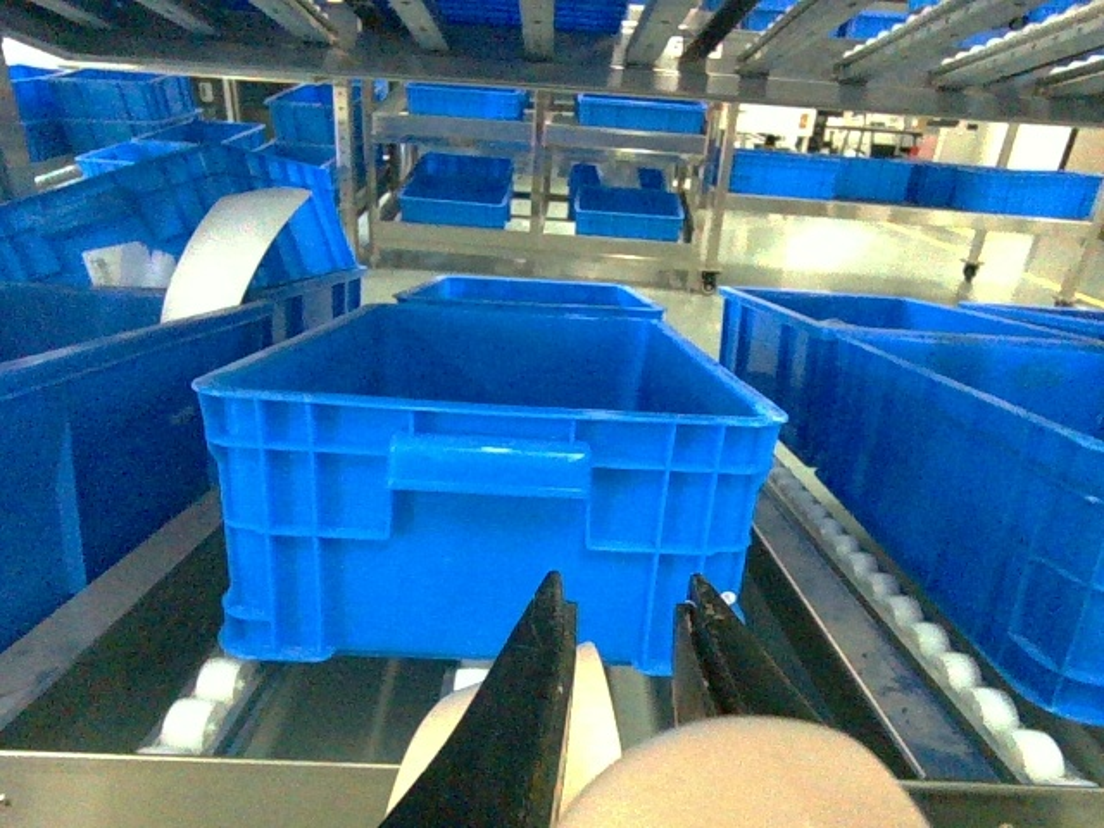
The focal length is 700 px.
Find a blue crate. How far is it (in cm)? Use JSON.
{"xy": [476, 457], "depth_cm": 33.7}
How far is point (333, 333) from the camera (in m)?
0.581
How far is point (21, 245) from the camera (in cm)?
71.1
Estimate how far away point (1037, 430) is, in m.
0.407
